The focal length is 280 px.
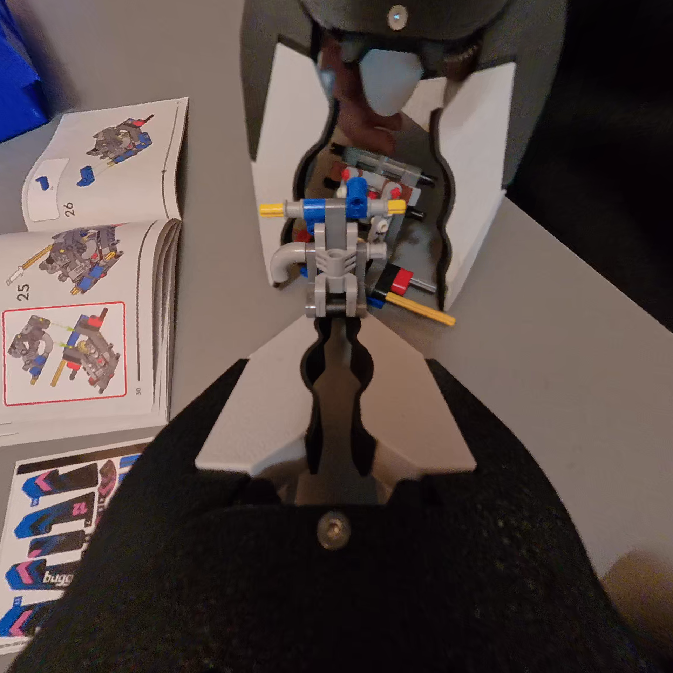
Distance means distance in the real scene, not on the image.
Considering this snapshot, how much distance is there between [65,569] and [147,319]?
4.83 inches

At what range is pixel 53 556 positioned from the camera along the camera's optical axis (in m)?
0.133

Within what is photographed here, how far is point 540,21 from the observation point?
0.299ft

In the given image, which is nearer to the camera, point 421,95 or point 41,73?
point 421,95

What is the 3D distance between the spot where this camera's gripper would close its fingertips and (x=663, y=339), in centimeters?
18.1

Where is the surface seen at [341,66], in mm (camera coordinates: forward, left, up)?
(133, -2, 127)

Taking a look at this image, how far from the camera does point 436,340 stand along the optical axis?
16.2cm

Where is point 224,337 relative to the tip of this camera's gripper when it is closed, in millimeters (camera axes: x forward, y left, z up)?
(15, 66, -15)

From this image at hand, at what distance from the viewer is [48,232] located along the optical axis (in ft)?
0.587

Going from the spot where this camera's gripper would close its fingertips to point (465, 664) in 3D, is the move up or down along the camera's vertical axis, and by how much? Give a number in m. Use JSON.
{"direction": "down", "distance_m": 0.057}

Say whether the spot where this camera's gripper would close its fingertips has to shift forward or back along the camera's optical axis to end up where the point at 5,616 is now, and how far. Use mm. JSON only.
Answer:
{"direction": "back", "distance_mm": 26}

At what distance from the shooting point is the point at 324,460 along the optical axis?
0.470 feet

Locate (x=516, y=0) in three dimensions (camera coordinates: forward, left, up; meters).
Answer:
(0.090, -0.057, 0.107)

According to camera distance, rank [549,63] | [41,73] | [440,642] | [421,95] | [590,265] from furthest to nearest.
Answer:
1. [41,73]
2. [421,95]
3. [590,265]
4. [549,63]
5. [440,642]

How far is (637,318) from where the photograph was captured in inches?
6.31

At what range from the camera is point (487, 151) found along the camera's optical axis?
11.1 centimetres

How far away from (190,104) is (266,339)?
0.226 m

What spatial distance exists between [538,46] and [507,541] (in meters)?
0.145

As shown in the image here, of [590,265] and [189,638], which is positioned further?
[590,265]

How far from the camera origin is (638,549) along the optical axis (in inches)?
4.93

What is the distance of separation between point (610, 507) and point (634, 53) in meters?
0.249

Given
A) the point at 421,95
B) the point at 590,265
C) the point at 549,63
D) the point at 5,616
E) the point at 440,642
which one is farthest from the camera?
the point at 421,95

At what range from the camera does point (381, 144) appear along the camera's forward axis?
165 millimetres

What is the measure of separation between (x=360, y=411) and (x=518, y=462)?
3.9cm

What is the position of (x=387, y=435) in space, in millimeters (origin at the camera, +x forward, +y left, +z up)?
(71, -13, -25)

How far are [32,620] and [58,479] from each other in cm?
5.7
